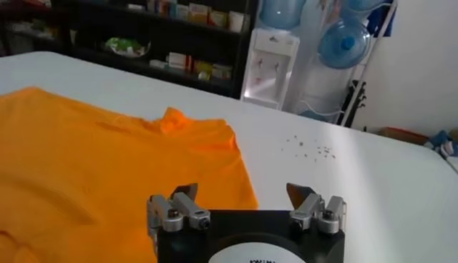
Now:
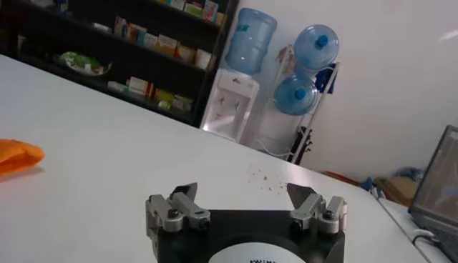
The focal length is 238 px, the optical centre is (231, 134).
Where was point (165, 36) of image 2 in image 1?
[196, 3]
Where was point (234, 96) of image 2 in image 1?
[272, 57]
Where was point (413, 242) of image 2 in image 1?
out of view
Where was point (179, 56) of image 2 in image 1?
[212, 23]
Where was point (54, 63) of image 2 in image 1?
[102, 51]
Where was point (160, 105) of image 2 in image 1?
[200, 77]
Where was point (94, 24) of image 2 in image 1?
[128, 6]
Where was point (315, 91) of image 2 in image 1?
[367, 36]
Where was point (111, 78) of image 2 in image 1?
[153, 56]
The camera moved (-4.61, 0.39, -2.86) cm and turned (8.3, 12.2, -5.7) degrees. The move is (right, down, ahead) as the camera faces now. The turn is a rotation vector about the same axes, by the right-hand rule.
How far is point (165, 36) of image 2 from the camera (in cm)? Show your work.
In image 1: (196, 3)
Lens distortion: small
With the camera's turn undone = (196, 3) rotated by (-8.3, -12.2, 5.7) degrees = (158, 35)
Disparity in x = 158 − 165 = -7 px, too small to triangulate
Estimated depth ≈ 183.7 cm
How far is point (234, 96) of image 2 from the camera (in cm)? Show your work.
In image 1: (272, 57)
Lens distortion: small
With the camera's turn undone = (272, 57) rotated by (-8.3, -12.2, 5.7) degrees = (226, 96)
Disparity in x = 226 − 234 = -8 px, too small to triangulate
Estimated depth ≈ 158.5 cm
